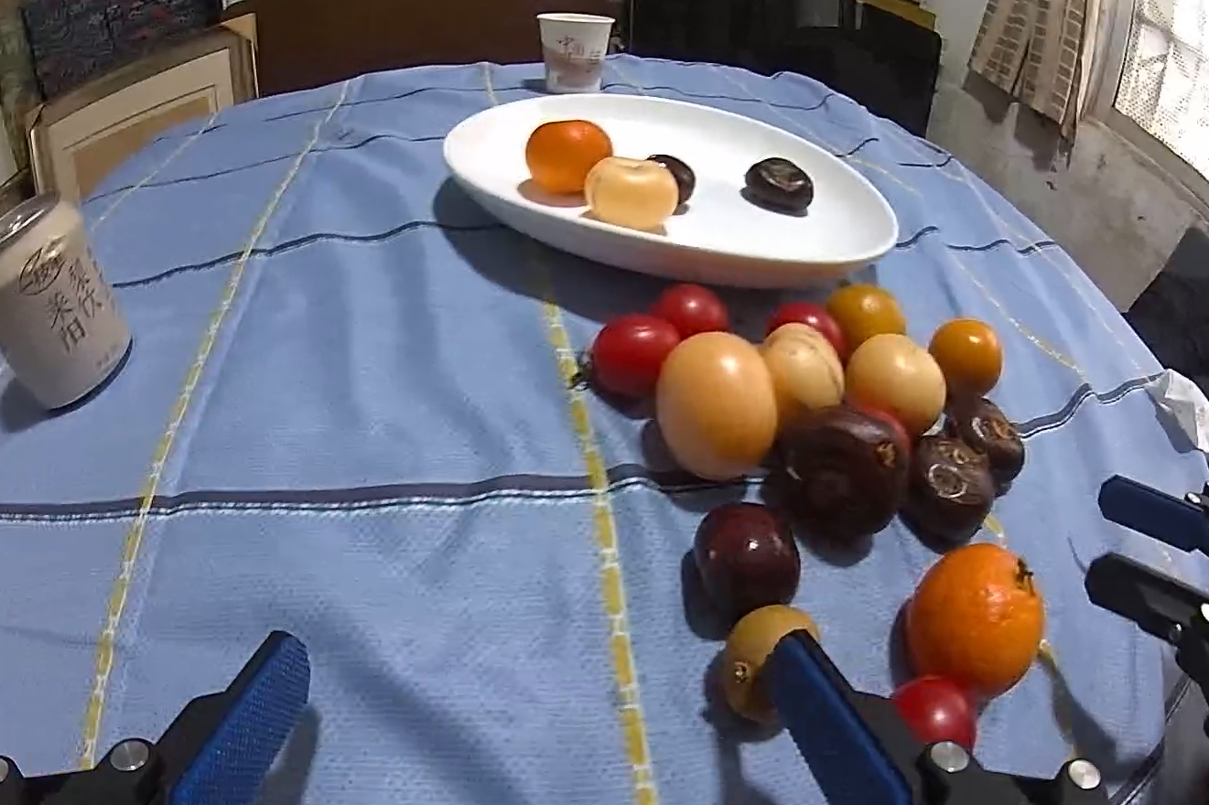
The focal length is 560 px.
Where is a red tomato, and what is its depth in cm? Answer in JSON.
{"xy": [628, 350], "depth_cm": 17.9}
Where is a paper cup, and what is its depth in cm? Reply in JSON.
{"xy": [572, 41], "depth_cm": 40.3}
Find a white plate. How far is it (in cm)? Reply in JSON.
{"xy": [705, 256], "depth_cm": 19.4}
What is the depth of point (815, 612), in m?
0.147
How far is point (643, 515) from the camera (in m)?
0.166
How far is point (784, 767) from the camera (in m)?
0.120
